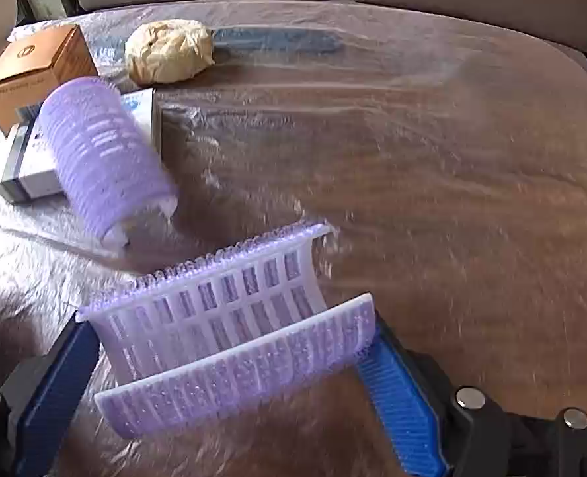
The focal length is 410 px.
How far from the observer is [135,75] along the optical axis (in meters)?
0.225

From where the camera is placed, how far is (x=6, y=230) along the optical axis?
175mm

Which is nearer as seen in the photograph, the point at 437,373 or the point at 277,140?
the point at 437,373

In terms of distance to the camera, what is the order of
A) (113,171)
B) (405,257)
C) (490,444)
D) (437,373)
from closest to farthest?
(490,444) < (437,373) < (113,171) < (405,257)

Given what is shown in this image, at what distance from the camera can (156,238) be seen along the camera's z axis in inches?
6.81

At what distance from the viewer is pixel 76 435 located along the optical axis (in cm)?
12.6

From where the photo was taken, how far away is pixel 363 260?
168 mm

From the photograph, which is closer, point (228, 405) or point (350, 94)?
point (228, 405)

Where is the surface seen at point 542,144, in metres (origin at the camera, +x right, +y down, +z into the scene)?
(0.151, -0.052, 0.206)

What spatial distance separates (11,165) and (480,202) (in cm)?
24.3

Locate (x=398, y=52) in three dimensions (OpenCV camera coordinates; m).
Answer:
(0.075, -0.124, 0.251)

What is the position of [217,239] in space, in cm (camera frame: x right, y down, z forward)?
(-3.2, 0.0, 17.3)

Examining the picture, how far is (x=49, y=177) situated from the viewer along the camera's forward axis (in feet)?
0.588

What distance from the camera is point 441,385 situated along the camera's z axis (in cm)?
8.1

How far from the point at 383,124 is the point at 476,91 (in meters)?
0.079

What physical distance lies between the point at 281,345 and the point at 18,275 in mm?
144

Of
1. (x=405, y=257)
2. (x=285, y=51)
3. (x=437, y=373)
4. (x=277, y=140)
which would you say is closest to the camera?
(x=437, y=373)

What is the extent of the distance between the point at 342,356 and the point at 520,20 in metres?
1.421

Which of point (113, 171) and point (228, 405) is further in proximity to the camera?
point (113, 171)

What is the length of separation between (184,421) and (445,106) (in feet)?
0.699

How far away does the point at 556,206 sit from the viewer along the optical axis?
0.182 m

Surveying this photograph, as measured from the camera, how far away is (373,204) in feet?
0.599

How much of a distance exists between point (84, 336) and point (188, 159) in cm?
12.5
